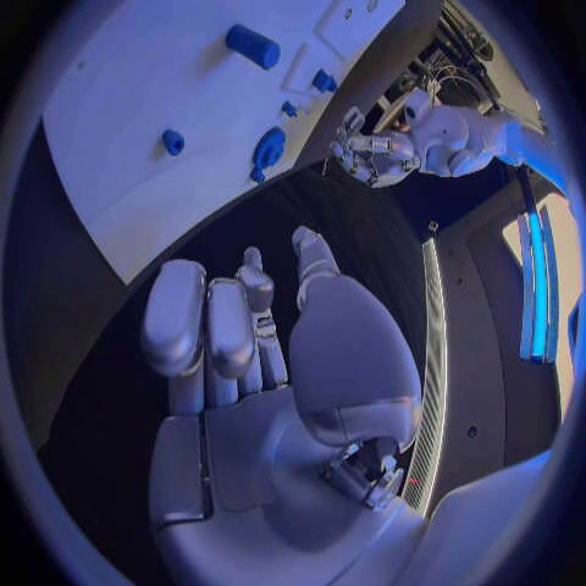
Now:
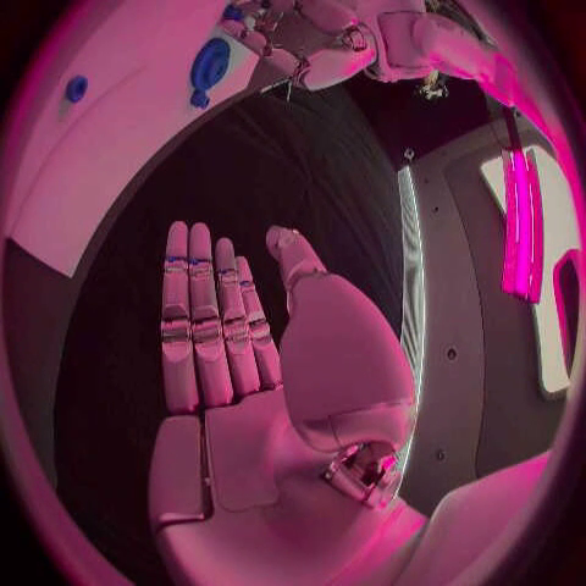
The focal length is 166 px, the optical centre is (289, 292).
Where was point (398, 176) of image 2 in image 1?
[423, 249]
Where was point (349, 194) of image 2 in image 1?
[375, 268]
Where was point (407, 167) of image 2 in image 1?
[431, 240]
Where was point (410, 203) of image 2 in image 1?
[435, 275]
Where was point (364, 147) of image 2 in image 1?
[391, 221]
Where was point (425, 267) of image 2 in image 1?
[448, 339]
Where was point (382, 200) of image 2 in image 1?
[407, 274]
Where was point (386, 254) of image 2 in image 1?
[409, 328]
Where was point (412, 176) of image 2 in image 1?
[436, 248]
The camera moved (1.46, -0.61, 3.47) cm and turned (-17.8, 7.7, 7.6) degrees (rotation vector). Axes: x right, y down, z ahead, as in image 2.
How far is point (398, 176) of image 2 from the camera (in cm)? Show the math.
Same point in image 1: (423, 249)
Lens distortion: too large to triangulate
Depth by eye ≈ 226.9 cm
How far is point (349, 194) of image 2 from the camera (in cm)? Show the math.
Same point in image 1: (375, 268)
Lens distortion: too large to triangulate
Depth by eye ≈ 112.3 cm
